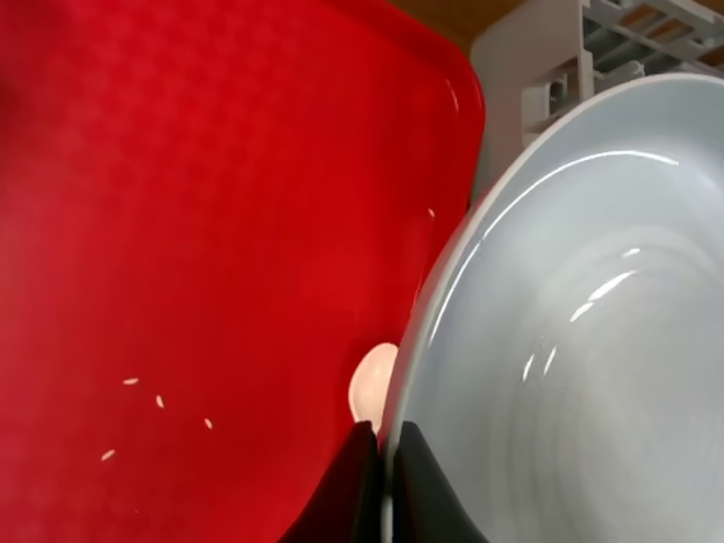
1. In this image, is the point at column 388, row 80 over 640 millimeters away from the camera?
no
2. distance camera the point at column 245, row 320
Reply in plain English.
Roughly 283 millimeters from the viewpoint.
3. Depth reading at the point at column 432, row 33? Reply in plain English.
I'd say 341 millimeters.
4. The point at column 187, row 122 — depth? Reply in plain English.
The depth is 281 millimeters.
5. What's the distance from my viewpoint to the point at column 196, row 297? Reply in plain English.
It's roughly 275 millimeters from the lens.
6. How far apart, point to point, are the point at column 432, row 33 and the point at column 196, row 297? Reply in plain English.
It's about 239 millimeters.
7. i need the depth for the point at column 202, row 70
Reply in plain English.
It's 288 millimeters away.
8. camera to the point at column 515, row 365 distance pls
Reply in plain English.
Approximately 125 millimeters.
